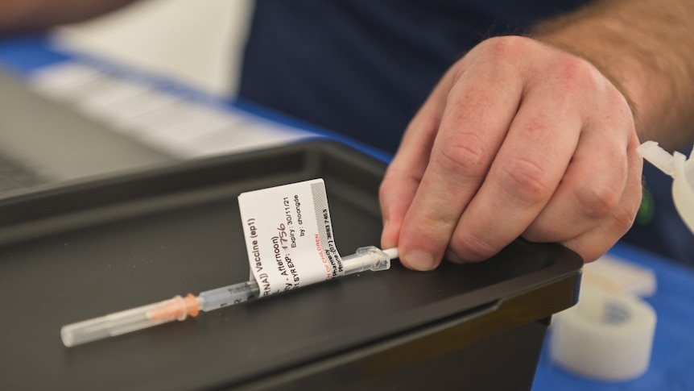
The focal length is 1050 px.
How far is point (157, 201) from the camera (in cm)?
50.4
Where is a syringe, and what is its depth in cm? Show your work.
Position in the image: (200, 301)
Edge pixels: (60, 335), (396, 253)
Span in the image = sqrt((396 - 60)^2 + (335 - 253)^2) = 346 px
Actual span: about 13.3 cm
Distance = focal length * actual span / span in the image = 1050 * 13.3 / 346 = 40.4 cm
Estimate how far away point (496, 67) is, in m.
0.447
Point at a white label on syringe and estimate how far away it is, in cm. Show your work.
Position in the image: (289, 236)
Edge pixels: (279, 186), (299, 286)
Span in the image = sqrt((299 - 279)^2 + (286 - 186)^2) = 102 px
Actual span: about 4.0 cm
Distance = focal length * actual span / span in the image = 1050 * 4.0 / 102 = 41.2 cm
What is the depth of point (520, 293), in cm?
40.3
